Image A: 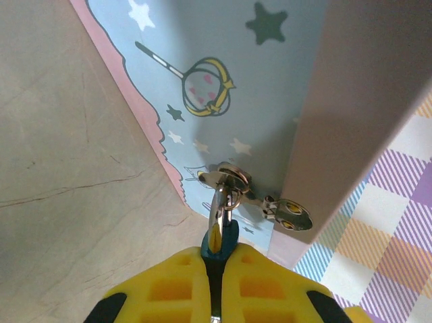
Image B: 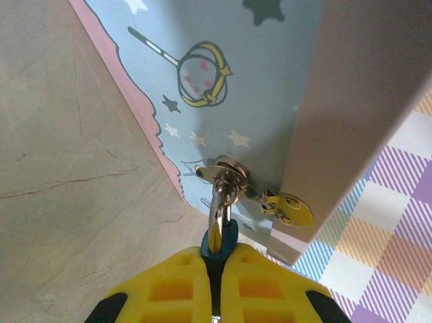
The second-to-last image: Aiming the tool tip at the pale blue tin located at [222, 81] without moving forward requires 0.1 in to the right and 2.5 in up.
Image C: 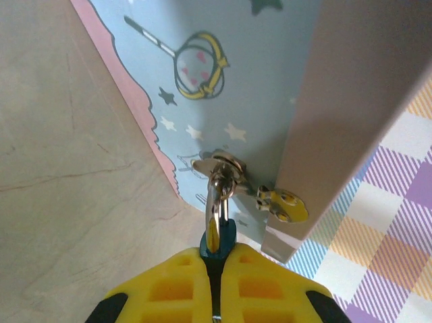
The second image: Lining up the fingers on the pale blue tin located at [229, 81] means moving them 0.1 in to the right and 2.5 in up.
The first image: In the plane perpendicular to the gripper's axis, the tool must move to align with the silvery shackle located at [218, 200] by 0.0 in to the right and 1.0 in up.
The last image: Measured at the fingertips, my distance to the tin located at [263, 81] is 2.7 in.
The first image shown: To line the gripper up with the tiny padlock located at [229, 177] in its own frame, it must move 1.2 in up.
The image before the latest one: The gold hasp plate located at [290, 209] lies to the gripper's right.
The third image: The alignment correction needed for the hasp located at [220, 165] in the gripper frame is 0.1 in to the right and 1.4 in up.
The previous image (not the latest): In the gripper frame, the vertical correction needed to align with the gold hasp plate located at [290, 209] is 1.0 in up.
